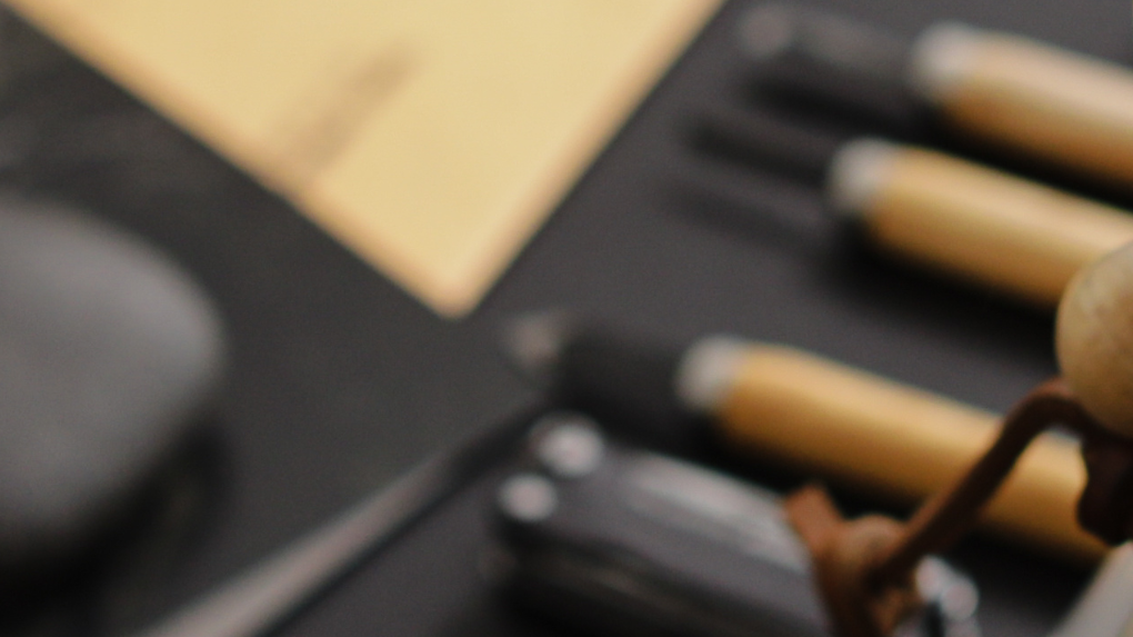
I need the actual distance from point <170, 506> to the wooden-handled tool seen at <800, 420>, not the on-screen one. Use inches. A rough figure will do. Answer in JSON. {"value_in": 3}
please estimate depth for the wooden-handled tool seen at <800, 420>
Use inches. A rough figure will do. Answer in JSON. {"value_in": 23}
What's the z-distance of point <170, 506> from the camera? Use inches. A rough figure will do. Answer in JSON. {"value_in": 24}
